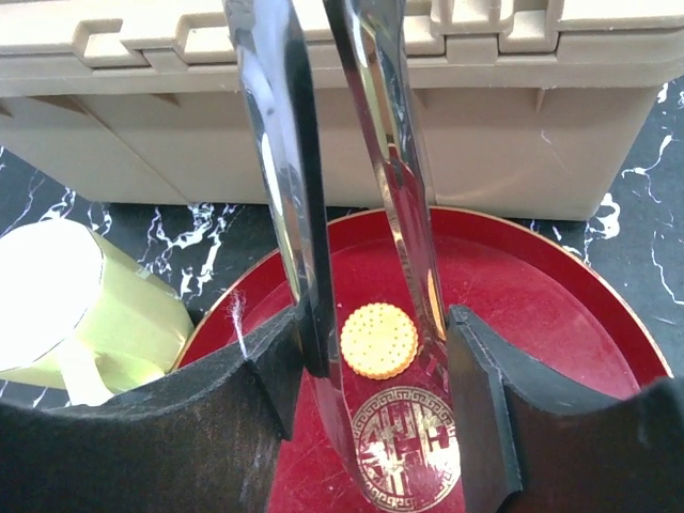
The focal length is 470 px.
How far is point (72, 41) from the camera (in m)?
0.190
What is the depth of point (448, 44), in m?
0.165
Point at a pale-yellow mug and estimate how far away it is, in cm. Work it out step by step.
Position in the image: (65, 320)
Opposite edges: (47, 386), (95, 233)
Apparent size = √((95 − 47)² + (386 − 233)²) = 160 px
Actual size ≈ 8.1 cm
Distance from the camera = focal length × actual size / apparent size = 470 × 8.1 / 160 = 23.8 cm
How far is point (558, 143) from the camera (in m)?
0.235
